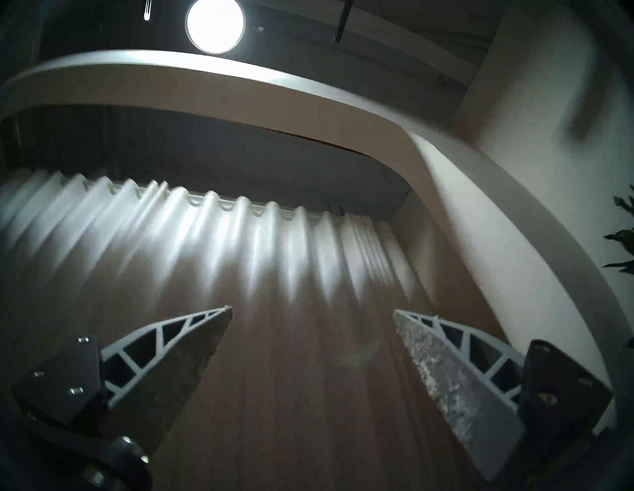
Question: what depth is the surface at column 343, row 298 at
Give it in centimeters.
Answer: About 138.8 centimeters.

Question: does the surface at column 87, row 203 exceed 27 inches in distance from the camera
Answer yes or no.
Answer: Yes.

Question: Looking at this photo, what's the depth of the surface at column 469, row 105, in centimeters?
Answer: About 163.9 centimeters.

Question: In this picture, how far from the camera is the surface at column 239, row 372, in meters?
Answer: About 0.958 meters.

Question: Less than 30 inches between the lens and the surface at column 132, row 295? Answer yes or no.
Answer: No.

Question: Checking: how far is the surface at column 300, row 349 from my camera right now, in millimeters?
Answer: About 1099 millimeters.

